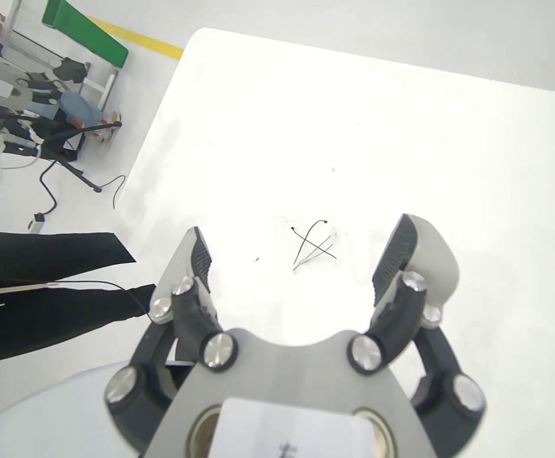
Query: Depth to point column 79, row 17, please. Use mm. A rough figure will do. Tell me briefly.
Result: 1562 millimeters, roughly.
Query: what is distance of point column 349, row 303 to the camera
Use mm. A rough figure will do. Tell me briefly.
Result: Maybe 282 millimeters.
Query: Let me know the depth of point column 422, row 122. Use mm. A rough figure will do. Tell me briefly.
Result: Estimated at 274 millimeters.
Query: depth check: point column 517, row 362 vs point column 228, row 224, which is farther
Answer in a sentence.
Result: Point column 228, row 224 is more distant.
Query: Estimate depth: point column 274, row 31. Use mm. A rough figure will do. Answer in a sentence.
Result: It's roughly 1290 millimeters from the lens.
Query: So how far away from us is point column 395, row 47 in this picture? Use mm. A rough figure will do. Answer in a sentence.
Result: The depth is 973 millimeters.
Query: If you measured straight from point column 79, row 17 to point column 395, row 47 with a ruler, what would you get? Use mm. A rough figure will do. Answer in a sentence.
Result: It's about 2477 millimeters.
